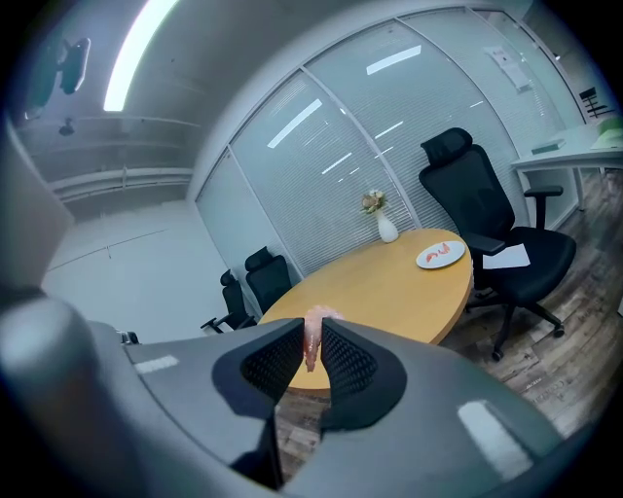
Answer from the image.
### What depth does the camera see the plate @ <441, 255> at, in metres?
0.361

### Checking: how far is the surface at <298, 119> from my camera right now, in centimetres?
97.8

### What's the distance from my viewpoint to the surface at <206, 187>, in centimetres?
165.6

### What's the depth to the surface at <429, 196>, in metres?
0.796

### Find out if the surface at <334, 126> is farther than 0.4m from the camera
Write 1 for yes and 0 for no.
1

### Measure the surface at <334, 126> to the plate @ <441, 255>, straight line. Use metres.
1.088

